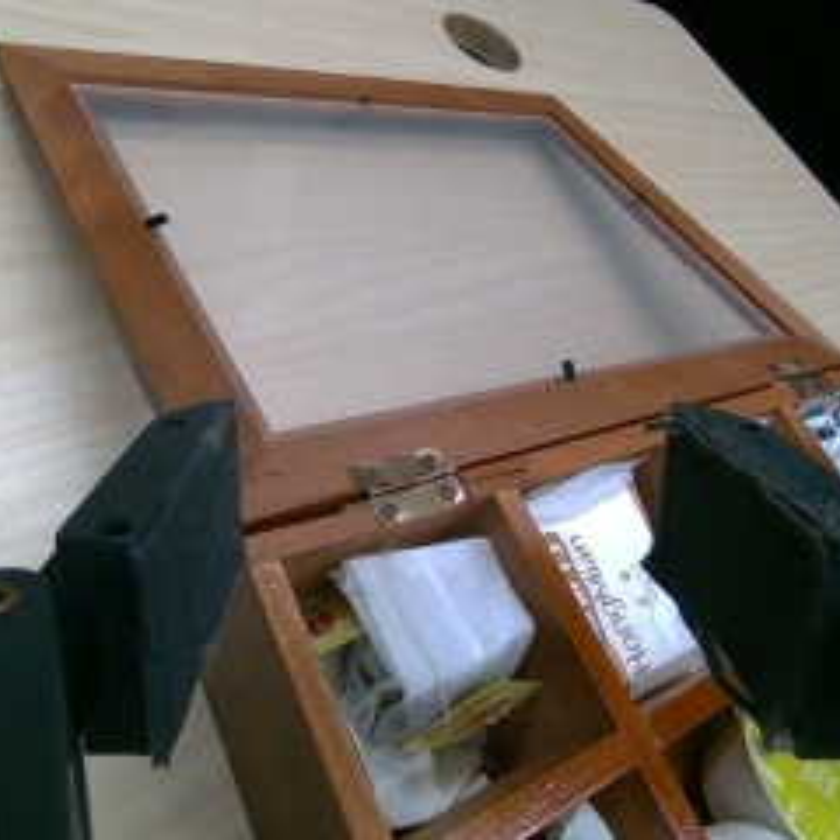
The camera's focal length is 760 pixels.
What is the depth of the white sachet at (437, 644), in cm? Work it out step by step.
Actual size ≈ 3.4 cm
Edges: (422, 549), (447, 708)
Apparent size = √((447 − 422)² + (708 − 549)²) = 161 px
Distance from the camera = focal length × actual size / apparent size = 760 × 3.4 / 161 = 16.0 cm
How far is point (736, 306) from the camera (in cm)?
30.1
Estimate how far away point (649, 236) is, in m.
0.341
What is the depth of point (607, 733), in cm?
15.7
